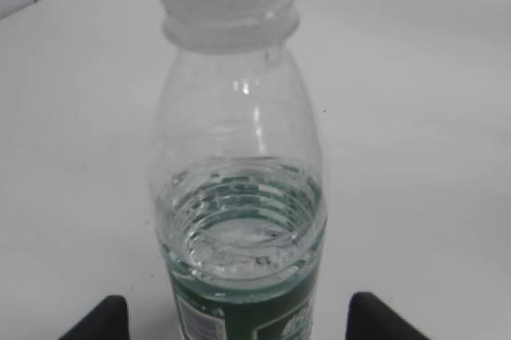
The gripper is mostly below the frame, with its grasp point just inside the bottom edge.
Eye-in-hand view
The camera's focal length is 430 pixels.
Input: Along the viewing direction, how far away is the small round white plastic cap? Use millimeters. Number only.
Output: 461
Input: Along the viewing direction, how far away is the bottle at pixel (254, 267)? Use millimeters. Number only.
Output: 139
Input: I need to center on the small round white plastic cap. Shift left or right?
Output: left
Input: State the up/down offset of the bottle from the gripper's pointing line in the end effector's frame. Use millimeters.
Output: up: 5
